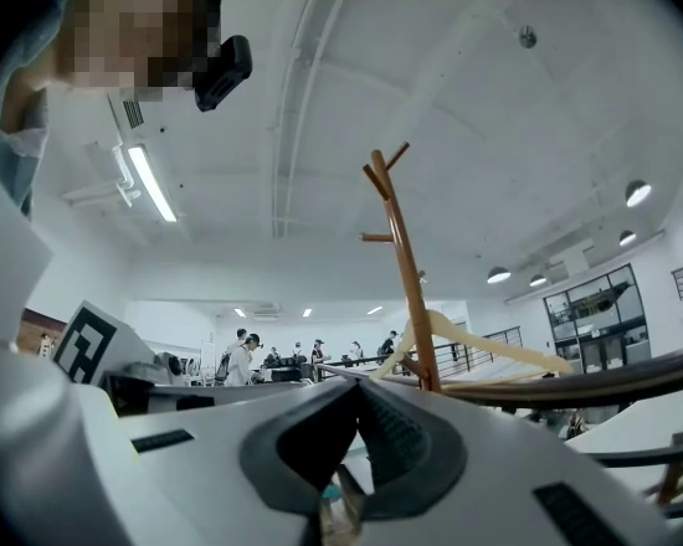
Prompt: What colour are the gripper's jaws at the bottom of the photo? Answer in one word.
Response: Black

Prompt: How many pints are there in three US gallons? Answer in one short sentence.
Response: There are 24 pints in three US gallons.

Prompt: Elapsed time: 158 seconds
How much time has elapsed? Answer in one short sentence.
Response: 158 seconds have elapsed.

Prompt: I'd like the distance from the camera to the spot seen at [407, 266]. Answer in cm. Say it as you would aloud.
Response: thirty-three centimetres

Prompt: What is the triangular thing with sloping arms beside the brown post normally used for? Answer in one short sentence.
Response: It is a hanger, used for hanging up clothes.

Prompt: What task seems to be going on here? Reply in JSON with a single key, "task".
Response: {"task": "handling a clothes hanger at a wooden stand with a gripper"}

